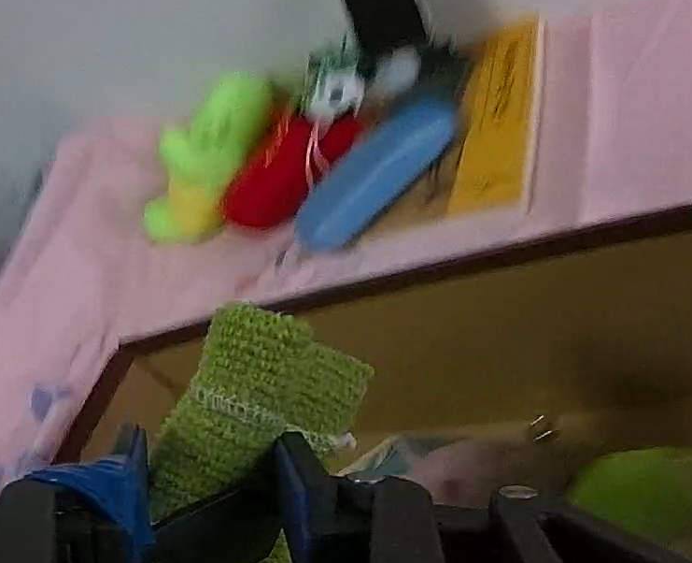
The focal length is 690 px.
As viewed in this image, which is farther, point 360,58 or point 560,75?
point 360,58

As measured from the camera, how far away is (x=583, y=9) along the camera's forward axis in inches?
21.73

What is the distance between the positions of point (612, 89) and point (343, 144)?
23.9cm

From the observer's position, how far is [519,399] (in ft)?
1.03

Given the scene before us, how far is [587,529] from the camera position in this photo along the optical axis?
8.2 cm

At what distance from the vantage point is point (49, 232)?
74.4 centimetres

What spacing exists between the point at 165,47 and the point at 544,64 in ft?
1.36

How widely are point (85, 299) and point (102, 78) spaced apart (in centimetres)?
28.1

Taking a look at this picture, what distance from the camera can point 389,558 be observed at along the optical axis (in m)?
0.08

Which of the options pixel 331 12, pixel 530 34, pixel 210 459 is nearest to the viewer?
pixel 210 459

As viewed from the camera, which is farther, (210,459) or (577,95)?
(577,95)

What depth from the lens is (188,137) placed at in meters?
0.61

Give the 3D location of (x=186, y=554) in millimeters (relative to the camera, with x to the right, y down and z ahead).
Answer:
(-27, 49, 117)

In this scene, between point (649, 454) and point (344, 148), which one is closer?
point (649, 454)

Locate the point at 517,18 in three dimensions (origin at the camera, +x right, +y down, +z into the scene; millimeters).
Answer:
(161, -232, 585)

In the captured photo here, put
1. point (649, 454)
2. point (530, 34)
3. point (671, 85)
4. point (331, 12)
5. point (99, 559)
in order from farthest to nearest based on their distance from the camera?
point (331, 12), point (530, 34), point (671, 85), point (649, 454), point (99, 559)

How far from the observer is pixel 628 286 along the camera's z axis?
0.807ft

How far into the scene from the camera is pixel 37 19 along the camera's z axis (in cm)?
73.1

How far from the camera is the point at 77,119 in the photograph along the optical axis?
33.57 inches

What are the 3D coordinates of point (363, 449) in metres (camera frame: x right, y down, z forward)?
(0.011, 0.089, 0.365)

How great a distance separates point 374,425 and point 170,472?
0.24 m

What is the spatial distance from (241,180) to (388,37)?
180 millimetres

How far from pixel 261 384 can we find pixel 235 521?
1.16 inches
